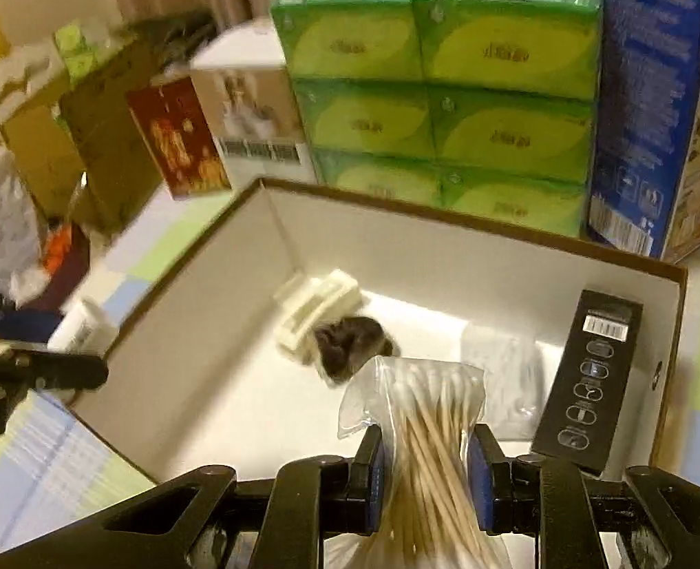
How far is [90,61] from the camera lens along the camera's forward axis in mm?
1089

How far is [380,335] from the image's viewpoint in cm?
36.6

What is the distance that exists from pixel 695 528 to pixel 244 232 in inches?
14.58

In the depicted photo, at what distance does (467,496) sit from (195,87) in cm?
47.2

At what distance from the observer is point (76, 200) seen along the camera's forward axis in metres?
1.02

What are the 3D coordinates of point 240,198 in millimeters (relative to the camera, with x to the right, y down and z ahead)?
(-85, -66, 387)

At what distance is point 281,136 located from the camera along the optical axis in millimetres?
468

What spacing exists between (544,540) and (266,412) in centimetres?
33.3

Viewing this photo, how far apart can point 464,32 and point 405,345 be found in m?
0.23

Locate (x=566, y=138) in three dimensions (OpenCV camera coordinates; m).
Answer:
(0.154, -0.108, 0.339)

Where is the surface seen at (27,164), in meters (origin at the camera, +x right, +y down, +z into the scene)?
(-0.760, -0.278, 0.997)

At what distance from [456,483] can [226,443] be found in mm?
286

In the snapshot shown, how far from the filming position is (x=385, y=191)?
46.2cm

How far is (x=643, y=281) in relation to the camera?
269mm

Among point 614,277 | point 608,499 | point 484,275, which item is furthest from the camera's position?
point 484,275

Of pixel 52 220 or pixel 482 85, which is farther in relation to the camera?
pixel 52 220

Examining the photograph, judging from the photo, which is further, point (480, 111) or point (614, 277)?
point (480, 111)

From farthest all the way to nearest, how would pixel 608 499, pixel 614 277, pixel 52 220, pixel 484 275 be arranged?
pixel 52 220
pixel 484 275
pixel 614 277
pixel 608 499

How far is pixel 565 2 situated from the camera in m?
0.26

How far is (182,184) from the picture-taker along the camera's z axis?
581mm

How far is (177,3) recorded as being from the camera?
1.41m

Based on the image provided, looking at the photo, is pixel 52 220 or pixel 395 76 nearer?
pixel 395 76

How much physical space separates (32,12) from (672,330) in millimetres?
1799
